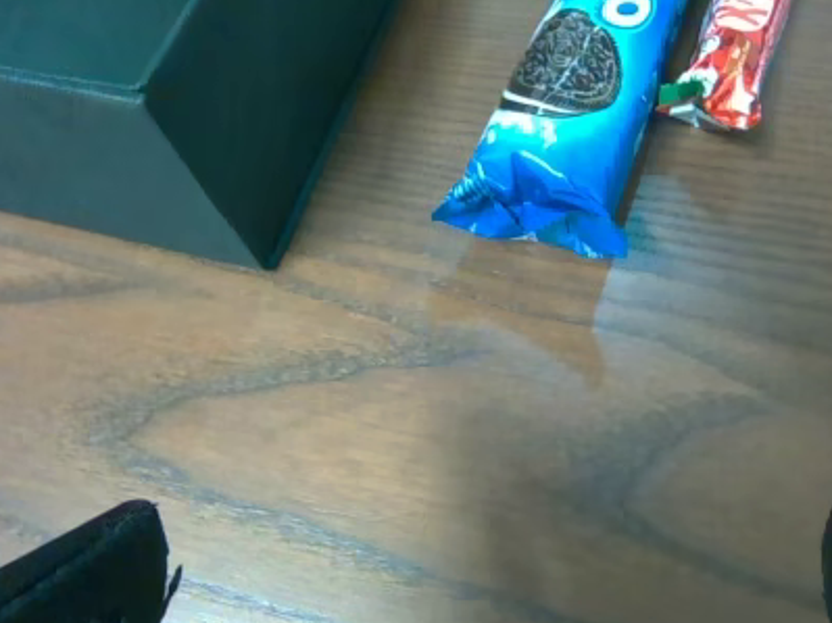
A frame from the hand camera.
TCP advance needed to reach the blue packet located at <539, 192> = 97 millimeters.
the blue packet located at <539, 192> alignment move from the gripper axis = 13 millimeters right; 26 millimeters up.
